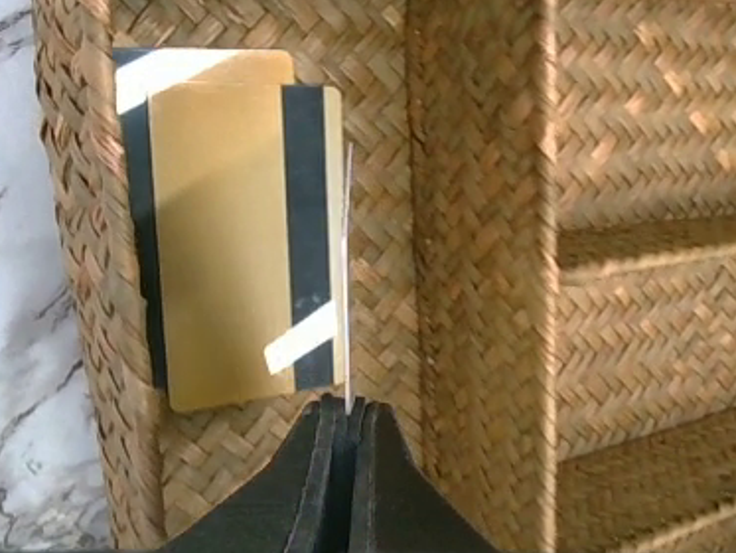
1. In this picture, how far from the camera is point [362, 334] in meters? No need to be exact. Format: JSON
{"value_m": 0.23}
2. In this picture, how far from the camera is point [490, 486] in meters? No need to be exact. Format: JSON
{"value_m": 0.22}
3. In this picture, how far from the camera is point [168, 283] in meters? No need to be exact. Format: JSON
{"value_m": 0.20}
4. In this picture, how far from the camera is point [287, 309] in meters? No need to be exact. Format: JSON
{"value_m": 0.22}
